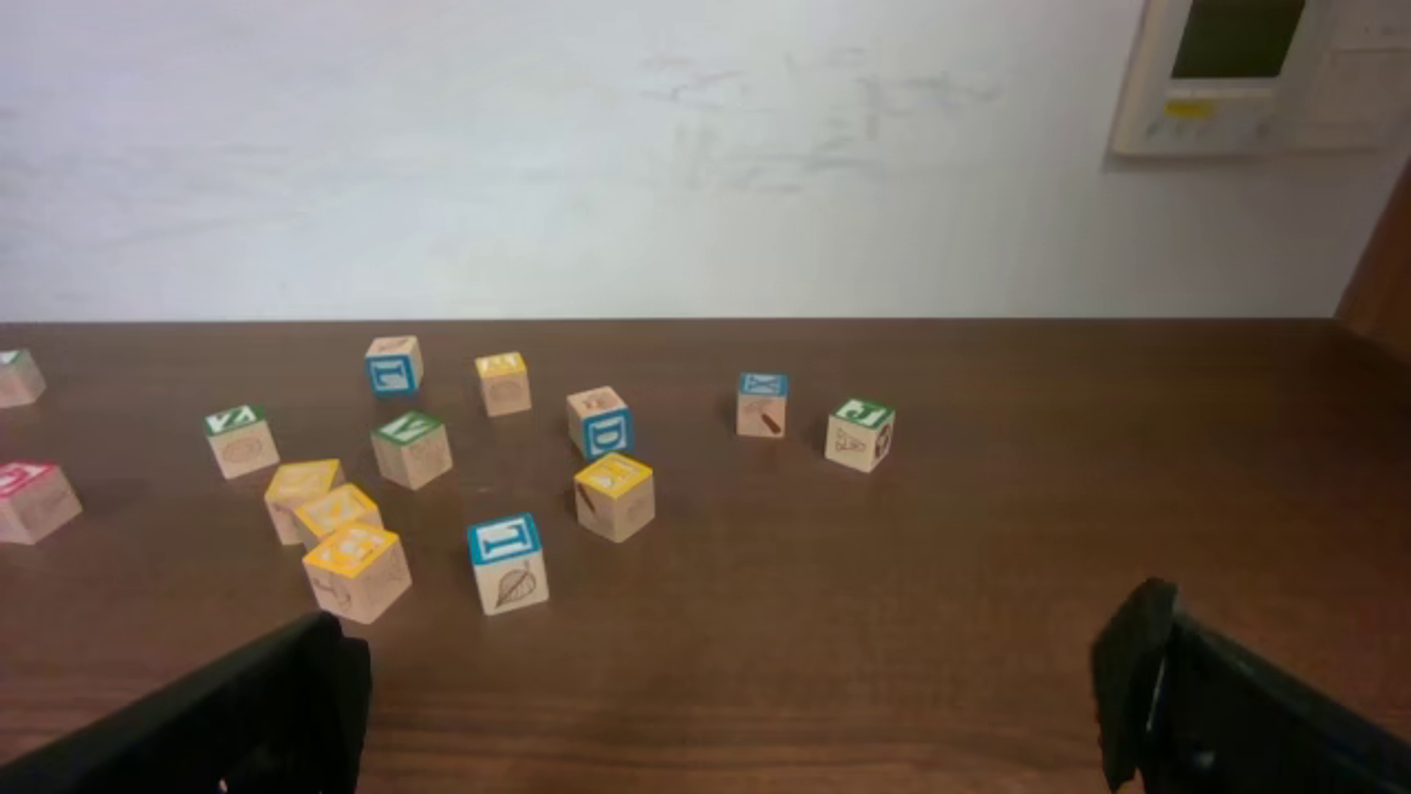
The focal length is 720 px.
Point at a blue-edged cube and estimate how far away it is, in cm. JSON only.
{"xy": [393, 353], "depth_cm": 49.5}
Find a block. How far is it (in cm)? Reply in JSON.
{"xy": [508, 552], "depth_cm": 32.2}
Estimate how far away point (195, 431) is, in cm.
46.6
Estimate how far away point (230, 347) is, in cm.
57.8
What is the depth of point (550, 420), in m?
0.480
